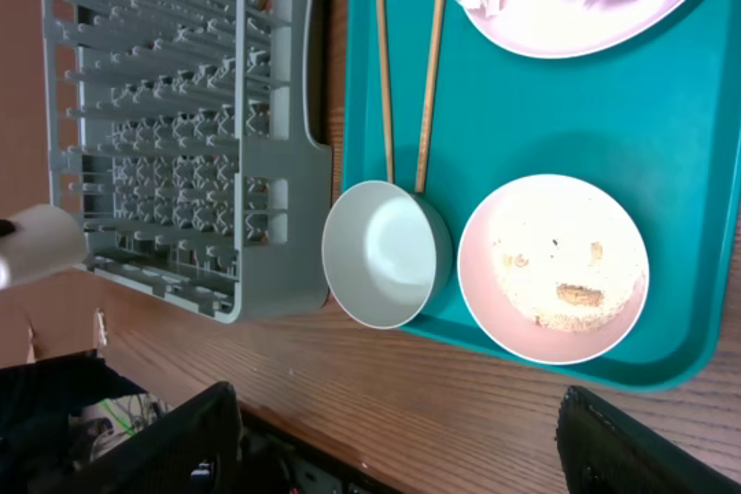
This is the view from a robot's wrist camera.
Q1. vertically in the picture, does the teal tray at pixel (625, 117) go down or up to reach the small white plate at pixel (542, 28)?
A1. up

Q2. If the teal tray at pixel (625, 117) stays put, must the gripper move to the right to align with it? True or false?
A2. true

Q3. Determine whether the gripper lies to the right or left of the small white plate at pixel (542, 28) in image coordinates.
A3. left

